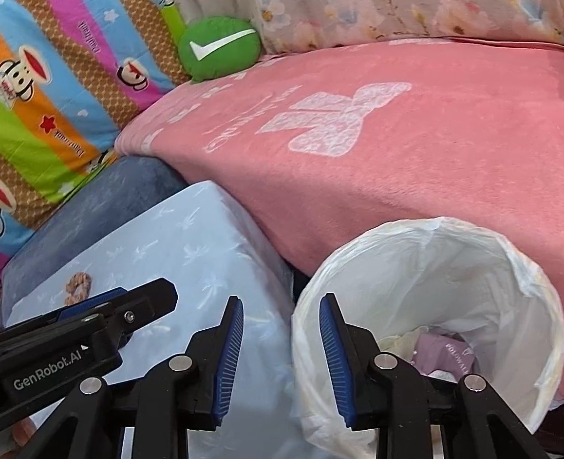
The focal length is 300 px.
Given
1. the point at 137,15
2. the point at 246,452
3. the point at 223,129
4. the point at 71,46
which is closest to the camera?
the point at 246,452

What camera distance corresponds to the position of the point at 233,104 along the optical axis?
75.6 cm

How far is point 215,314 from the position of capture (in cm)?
32.7

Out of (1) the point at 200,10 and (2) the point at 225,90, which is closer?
(2) the point at 225,90

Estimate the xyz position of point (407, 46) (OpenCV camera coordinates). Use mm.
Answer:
(345, -503, 668)

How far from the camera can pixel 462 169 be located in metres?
0.30

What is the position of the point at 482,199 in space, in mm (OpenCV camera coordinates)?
(204, -31, 258)

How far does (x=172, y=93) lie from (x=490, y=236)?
122.4cm

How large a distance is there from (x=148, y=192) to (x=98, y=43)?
661mm

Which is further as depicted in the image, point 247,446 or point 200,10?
point 200,10

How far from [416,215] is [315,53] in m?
0.82

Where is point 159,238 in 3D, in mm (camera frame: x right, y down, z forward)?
(-206, 15, 481)

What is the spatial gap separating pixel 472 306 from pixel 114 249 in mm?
598

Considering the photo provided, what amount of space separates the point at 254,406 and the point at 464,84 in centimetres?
58.4

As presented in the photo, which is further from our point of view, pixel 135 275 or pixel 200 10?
pixel 200 10

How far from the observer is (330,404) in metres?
0.21

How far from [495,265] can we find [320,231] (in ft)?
0.83

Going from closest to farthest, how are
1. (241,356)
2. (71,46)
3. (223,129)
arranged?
(241,356)
(223,129)
(71,46)

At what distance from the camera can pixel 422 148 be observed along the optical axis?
34.8 centimetres

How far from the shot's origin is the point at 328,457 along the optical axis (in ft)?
0.59

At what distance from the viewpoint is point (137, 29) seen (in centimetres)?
91.2

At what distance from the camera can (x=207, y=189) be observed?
0.55 m

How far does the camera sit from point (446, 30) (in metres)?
0.63
